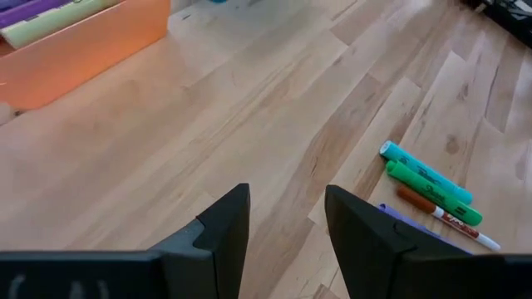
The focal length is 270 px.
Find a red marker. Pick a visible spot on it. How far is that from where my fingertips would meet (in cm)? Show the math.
Where the fingertips would meet: pixel (292, 199), depth ≈ 11.0 cm
Red marker: pixel (407, 193), depth ≈ 30.0 cm
Forward = object depth - fingertip depth = 30.0 - 11.0 = 19.0 cm
Right of the fingertips ≈ 14.7 cm
Down from the fingertips ≈ 2.8 cm
Straight-line distance = sqrt(forward^2 + right^2 + down^2) = sqrt(19.0^2 + 14.7^2 + 2.8^2) = 24.2 cm
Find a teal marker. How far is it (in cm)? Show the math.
Location: (392, 152)
Opposite edges: (382, 146), (470, 203)
Span in the image = sqrt((470 - 382)^2 + (203 - 146)^2) = 105 px
Actual span ≈ 12.2 cm
Depth = focal length * actual span / span in the image = 270 * 12.2 / 105 = 31.4 cm
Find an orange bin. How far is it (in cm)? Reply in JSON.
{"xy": [45, 67], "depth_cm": 20.9}
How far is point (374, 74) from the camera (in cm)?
38.1
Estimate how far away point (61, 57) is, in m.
0.21
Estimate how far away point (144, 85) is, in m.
0.27
